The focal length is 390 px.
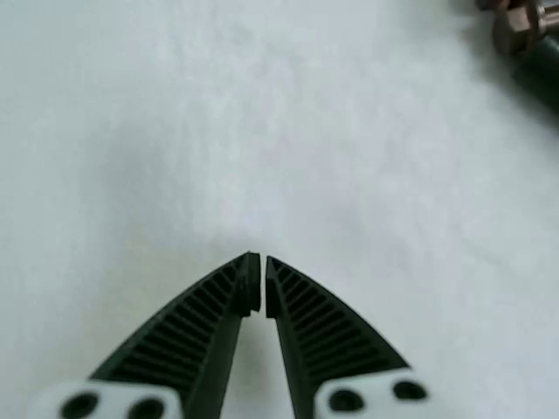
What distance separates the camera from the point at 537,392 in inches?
4.69

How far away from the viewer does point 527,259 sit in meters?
0.127

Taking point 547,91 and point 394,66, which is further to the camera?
point 394,66

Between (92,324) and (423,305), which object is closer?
(423,305)

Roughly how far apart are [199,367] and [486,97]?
12.9cm

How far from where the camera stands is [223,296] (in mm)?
110

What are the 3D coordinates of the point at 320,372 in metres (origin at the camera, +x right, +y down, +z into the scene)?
(0.008, 0.034, 0.082)

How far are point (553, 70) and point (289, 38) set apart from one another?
0.317ft

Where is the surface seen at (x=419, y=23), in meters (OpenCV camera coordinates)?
(0.054, -0.072, 0.152)

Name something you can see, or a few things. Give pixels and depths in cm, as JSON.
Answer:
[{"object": "sleeve", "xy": [543, 80], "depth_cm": 12.5}]

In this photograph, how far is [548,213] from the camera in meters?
0.128

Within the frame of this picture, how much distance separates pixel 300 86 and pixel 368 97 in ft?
0.092

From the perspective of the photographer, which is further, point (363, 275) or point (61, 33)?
point (61, 33)

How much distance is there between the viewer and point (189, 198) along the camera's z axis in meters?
0.165

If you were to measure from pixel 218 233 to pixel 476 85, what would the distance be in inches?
4.36

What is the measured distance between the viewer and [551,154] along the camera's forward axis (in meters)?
0.131

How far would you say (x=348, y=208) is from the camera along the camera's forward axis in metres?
0.146

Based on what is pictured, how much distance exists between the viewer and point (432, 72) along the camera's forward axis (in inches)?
5.80
